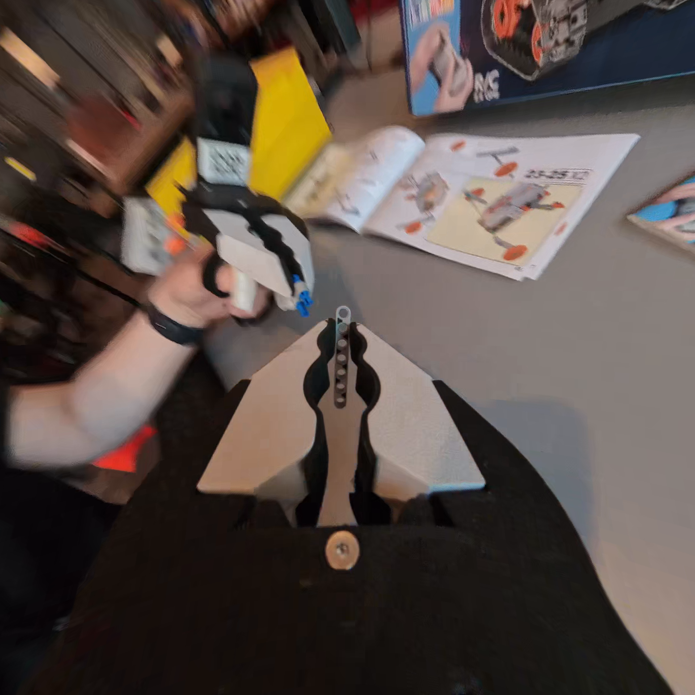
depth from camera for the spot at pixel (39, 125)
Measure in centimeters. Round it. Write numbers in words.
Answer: Four hundred thirty centimetres
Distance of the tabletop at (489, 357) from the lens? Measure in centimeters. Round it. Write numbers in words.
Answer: Nineteen centimetres
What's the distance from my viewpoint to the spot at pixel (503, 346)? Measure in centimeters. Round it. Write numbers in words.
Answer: Nineteen centimetres
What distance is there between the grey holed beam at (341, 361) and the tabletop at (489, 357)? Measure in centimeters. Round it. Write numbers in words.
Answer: Ten centimetres
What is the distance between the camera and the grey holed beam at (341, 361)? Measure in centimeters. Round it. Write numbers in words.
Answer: Fifteen centimetres
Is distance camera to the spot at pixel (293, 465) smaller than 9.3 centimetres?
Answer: Yes
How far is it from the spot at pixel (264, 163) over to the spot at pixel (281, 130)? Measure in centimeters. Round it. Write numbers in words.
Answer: Five centimetres
